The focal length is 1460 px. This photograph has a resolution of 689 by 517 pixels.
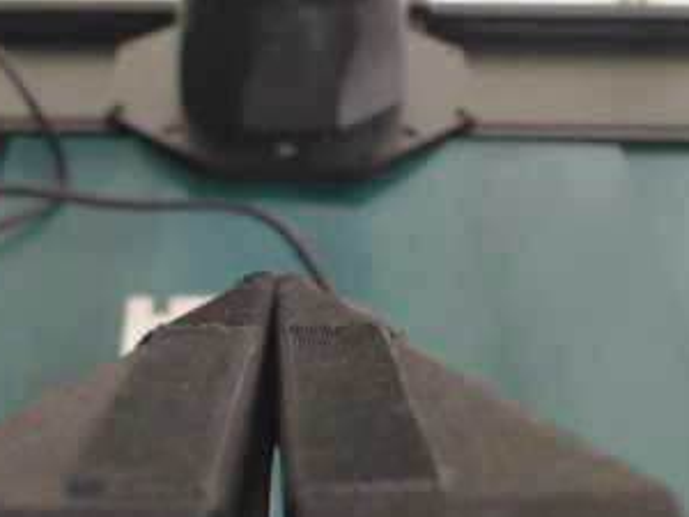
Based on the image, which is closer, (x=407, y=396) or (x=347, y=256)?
(x=407, y=396)

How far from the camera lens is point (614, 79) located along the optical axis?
2.944 feet

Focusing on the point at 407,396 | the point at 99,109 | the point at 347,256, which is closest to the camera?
the point at 407,396

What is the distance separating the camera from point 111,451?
0.300ft

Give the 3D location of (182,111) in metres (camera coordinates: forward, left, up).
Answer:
(0.806, 0.090, 0.081)

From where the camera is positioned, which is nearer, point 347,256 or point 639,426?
point 639,426

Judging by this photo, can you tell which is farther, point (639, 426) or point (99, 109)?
point (99, 109)

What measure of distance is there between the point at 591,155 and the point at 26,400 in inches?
14.03

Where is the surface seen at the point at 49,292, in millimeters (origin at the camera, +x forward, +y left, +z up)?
(678, 137, -16)

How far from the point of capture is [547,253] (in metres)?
0.720

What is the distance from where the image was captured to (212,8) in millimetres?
739

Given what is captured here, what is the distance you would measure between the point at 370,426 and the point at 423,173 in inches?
27.30

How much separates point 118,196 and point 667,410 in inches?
11.69

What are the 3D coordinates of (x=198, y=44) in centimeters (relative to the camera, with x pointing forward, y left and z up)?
(76.1, 7.6, 11.2)

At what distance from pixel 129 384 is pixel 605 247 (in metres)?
0.636

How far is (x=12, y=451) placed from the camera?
0.092 m

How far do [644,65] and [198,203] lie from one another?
0.329 meters

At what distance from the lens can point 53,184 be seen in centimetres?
75.8

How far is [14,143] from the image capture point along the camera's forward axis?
797mm

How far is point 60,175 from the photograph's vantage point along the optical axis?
763 millimetres

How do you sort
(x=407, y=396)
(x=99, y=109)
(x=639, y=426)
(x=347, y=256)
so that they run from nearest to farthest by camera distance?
1. (x=407, y=396)
2. (x=639, y=426)
3. (x=347, y=256)
4. (x=99, y=109)

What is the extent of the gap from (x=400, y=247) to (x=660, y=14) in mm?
332

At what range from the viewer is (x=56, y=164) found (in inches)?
30.56
